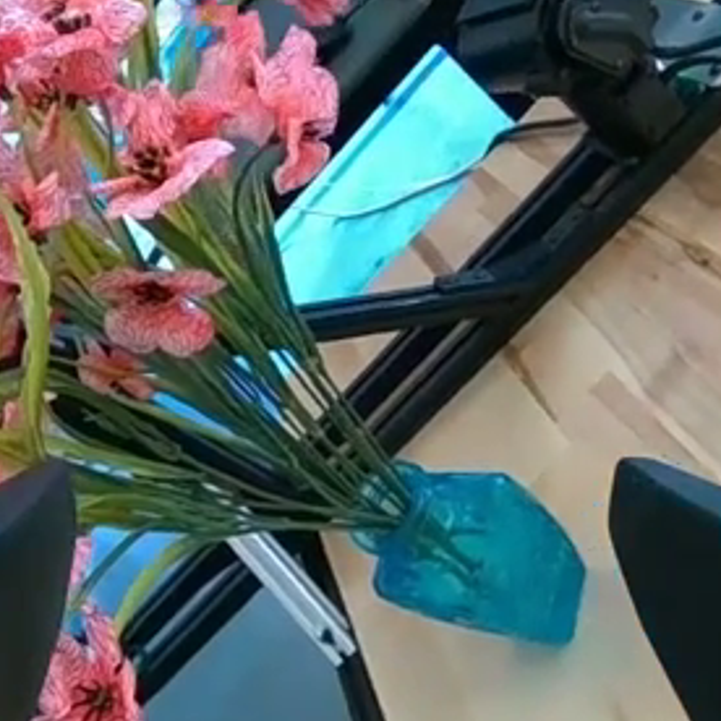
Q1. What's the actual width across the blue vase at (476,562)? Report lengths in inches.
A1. The blue vase at (476,562): about 2.8 in.

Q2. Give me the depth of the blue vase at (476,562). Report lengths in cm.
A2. The depth is 38.2 cm.

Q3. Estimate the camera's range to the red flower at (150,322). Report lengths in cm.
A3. I'd say 23.7 cm.

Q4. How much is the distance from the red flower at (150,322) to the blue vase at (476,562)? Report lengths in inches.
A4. Around 8.6 in, point to point.

